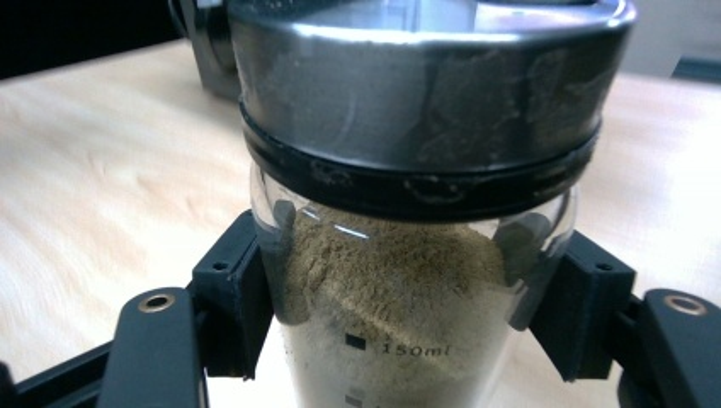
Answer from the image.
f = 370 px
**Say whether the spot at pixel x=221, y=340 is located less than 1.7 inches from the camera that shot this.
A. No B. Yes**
A. No

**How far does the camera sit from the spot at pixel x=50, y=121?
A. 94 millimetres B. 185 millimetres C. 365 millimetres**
C. 365 millimetres

